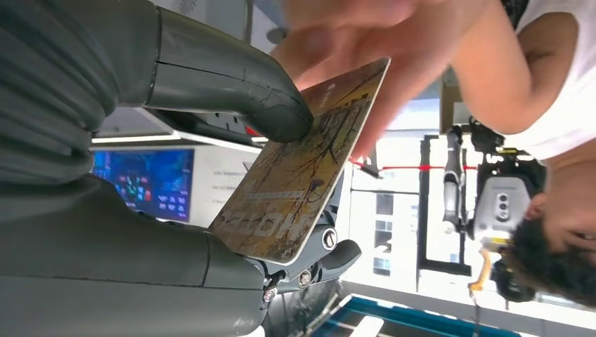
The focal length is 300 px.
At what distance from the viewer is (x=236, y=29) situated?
3.920ft

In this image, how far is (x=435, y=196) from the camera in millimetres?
4463

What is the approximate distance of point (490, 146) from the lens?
4.981 ft

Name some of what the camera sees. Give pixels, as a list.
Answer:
- yellow-brown card [302, 169]

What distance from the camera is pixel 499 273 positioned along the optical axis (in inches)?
57.41

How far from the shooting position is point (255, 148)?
1239 millimetres
